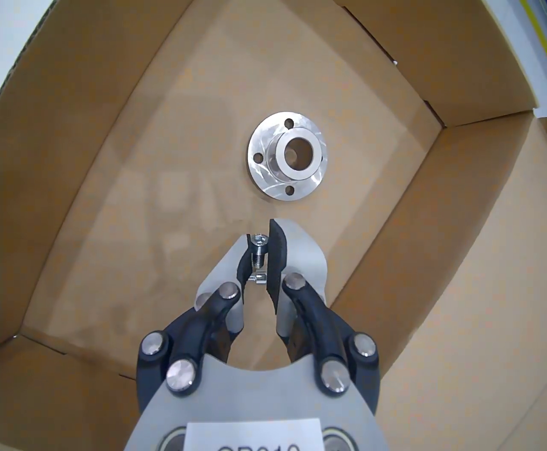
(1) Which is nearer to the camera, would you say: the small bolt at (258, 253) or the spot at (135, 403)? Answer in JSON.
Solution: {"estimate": "small bolt at (258, 253)"}
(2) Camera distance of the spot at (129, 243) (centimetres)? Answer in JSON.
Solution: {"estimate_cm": 13.0}
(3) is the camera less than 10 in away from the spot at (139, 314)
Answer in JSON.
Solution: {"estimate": true}
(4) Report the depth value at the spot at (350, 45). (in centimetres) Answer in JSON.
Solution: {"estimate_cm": 13.4}
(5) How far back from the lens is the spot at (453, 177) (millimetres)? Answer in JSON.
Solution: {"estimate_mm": 136}
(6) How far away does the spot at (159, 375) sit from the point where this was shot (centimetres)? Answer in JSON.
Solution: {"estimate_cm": 5.9}
